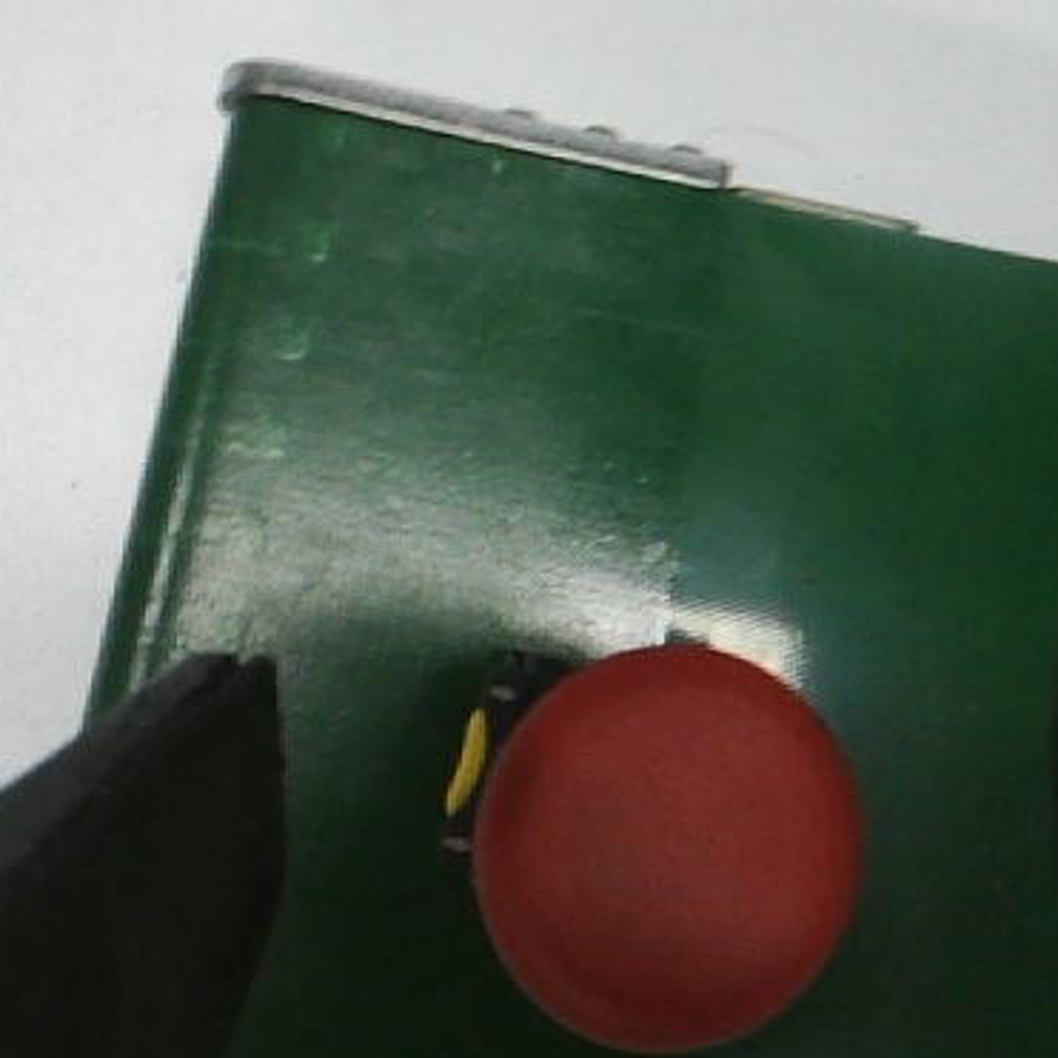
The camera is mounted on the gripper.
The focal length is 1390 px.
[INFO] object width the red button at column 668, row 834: 4.0 centimeters
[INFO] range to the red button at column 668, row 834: 14.7 centimeters
